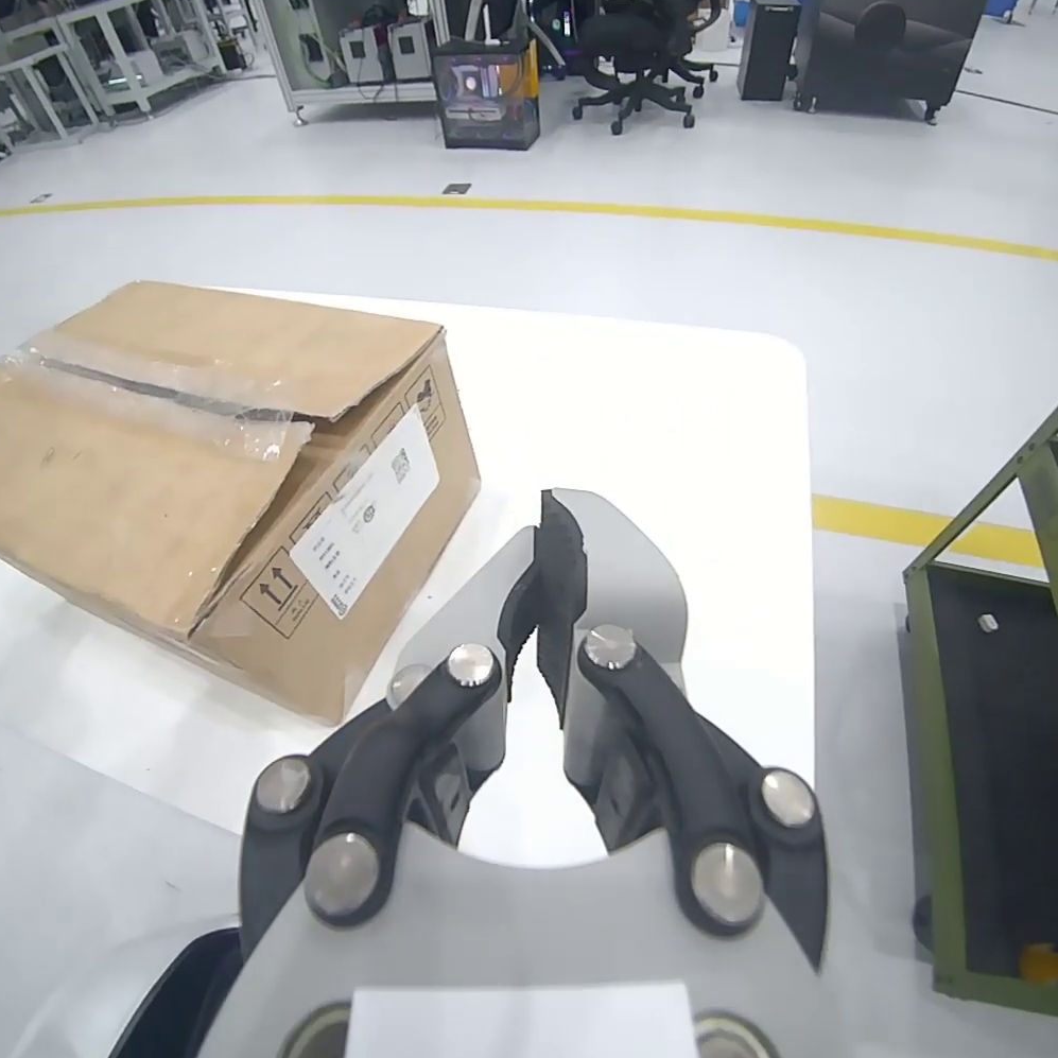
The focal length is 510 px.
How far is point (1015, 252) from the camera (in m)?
1.772
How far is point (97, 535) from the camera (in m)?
0.258
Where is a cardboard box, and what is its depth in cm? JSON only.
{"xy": [247, 481], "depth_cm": 25.9}
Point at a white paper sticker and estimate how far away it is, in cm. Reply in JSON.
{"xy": [360, 527], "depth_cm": 31.5}
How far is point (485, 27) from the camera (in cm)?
243.3
